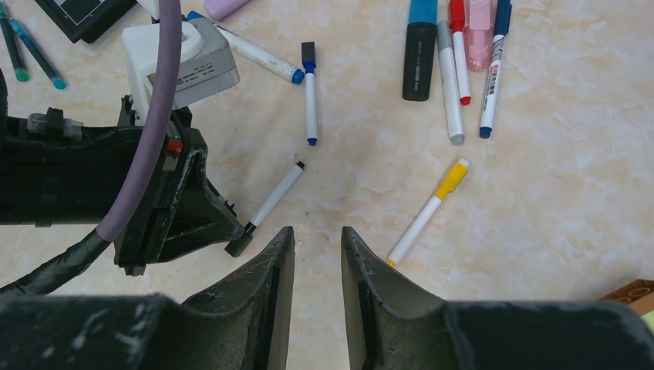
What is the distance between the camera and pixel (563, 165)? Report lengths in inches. 11.3 in
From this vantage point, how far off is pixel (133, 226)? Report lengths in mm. 195 mm
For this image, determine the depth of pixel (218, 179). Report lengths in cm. 32.2 cm
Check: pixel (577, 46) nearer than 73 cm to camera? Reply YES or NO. YES
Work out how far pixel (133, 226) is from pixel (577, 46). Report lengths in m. 0.397 m
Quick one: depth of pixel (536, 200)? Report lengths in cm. 28.5 cm
